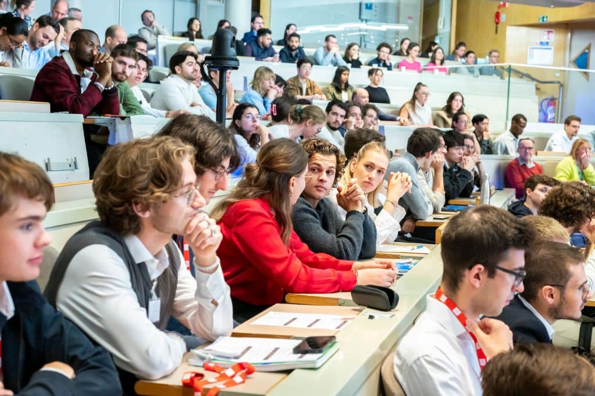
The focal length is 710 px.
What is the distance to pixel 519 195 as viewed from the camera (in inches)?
303

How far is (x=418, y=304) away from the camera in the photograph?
91.6 inches

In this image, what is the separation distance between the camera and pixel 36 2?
1043 centimetres

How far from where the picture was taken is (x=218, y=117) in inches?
157

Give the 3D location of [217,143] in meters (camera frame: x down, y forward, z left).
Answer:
(-0.18, 2.37, 0.27)

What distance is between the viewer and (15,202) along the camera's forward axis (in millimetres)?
1342

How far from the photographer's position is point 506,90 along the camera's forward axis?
947 centimetres

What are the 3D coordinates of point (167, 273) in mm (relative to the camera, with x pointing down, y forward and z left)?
(208, 1981, 360)

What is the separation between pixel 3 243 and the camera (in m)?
1.34

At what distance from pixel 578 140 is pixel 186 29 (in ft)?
23.5

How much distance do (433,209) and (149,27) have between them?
21.5 ft

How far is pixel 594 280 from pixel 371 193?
134cm

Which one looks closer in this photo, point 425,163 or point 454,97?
point 425,163

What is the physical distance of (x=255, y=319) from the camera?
7.17 ft

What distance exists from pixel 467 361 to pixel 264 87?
6181mm

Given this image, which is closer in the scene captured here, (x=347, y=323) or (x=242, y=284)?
(x=347, y=323)

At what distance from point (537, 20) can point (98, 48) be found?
1292 cm

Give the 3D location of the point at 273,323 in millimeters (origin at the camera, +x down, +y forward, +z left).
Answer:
(372, 2119, 70)

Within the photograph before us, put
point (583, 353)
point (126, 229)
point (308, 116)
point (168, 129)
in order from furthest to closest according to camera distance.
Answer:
point (308, 116) → point (583, 353) → point (168, 129) → point (126, 229)

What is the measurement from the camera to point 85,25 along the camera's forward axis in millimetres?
10648

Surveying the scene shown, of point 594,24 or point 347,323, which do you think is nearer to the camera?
point 347,323

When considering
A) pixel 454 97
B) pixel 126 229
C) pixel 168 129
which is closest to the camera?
pixel 126 229

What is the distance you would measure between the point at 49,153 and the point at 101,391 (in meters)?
2.22
